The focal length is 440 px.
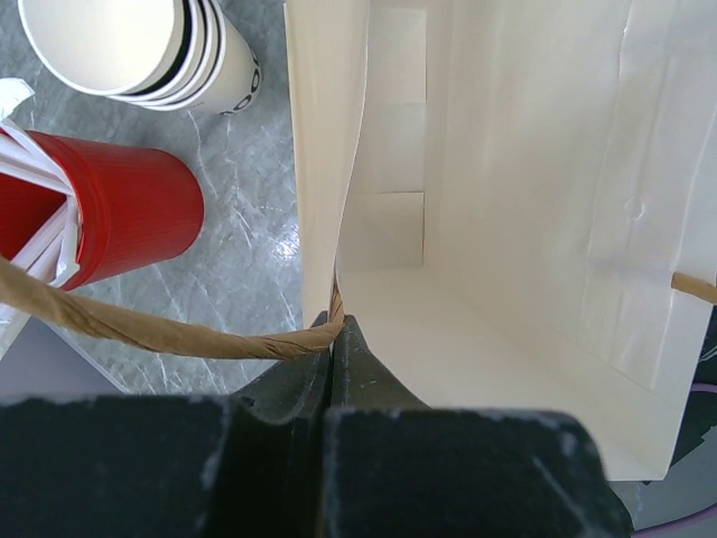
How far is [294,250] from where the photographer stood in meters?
0.41

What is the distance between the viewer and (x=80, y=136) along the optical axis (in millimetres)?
414

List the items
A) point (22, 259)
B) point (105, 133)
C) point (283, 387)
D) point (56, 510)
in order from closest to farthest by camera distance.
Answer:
point (56, 510) → point (283, 387) → point (22, 259) → point (105, 133)

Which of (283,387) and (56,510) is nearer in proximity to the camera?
(56,510)

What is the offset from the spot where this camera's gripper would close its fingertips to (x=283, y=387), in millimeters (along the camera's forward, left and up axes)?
(-65, 8, -5)

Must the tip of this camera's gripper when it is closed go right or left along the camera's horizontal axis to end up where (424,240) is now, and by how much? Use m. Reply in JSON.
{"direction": "right", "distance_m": 0.059}

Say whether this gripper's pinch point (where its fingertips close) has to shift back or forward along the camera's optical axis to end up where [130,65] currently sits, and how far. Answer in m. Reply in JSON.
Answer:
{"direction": "forward", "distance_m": 0.079}

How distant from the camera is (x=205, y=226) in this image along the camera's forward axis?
415 millimetres

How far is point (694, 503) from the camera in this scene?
1.318ft

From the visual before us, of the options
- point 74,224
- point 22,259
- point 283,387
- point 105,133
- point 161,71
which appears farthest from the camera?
point 105,133

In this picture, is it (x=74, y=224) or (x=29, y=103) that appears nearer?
(x=74, y=224)

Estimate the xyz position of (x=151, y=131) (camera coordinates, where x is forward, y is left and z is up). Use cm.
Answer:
(40.4, 19.0, 13.0)

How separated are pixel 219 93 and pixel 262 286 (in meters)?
0.18

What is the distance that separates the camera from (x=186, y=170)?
1.311 ft

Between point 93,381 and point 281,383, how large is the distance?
47.6 centimetres

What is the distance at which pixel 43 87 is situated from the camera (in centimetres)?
40.9

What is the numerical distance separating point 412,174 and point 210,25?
165mm

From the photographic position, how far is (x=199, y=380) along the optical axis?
0.45 meters

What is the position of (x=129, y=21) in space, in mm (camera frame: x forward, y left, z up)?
(224, 117, 129)

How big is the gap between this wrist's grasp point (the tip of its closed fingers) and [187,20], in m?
0.19

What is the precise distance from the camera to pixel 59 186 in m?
0.30

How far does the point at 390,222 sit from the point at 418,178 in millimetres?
39

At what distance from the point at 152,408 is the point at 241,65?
13.05 inches

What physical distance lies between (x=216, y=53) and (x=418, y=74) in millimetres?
134

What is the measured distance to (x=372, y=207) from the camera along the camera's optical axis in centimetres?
33.5

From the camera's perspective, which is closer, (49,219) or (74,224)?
(74,224)

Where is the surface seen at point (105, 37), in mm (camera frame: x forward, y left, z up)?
(227, 131, 123)
